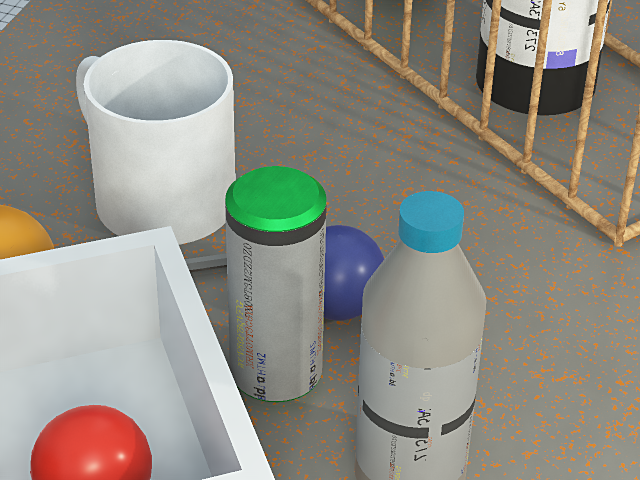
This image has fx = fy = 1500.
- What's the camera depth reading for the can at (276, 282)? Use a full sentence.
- The depth of the can at (276, 282) is 78.9 cm.
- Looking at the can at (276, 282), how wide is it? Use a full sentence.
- To grasp the can at (276, 282), the gripper must open about 5.1 cm.
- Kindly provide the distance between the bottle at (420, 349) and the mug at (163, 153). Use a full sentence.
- The distance from the bottle at (420, 349) to the mug at (163, 153) is 26.2 cm.
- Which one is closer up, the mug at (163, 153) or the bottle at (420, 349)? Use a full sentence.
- Between the mug at (163, 153) and the bottle at (420, 349), the one closer to the camera is the bottle.
